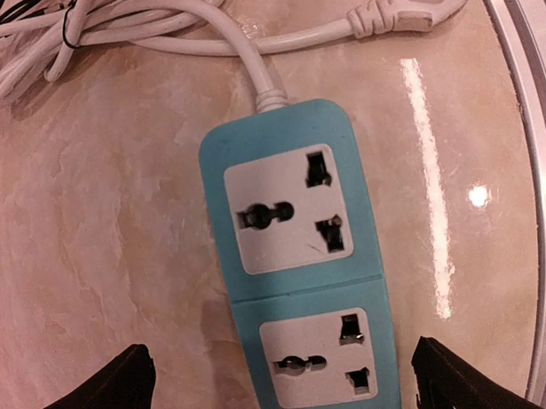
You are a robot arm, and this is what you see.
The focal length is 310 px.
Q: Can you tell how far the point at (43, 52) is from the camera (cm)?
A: 12.1 cm.
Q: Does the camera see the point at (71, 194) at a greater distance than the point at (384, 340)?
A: Yes.
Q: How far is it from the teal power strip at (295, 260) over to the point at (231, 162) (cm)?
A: 3.5 cm.
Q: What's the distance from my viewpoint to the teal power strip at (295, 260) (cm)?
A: 9.1 cm.
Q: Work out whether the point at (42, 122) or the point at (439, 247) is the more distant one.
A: The point at (42, 122).
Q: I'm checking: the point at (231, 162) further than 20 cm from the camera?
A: No.
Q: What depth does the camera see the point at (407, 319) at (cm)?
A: 11.2 cm.
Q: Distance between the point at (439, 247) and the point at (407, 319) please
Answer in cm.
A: 3.2 cm.
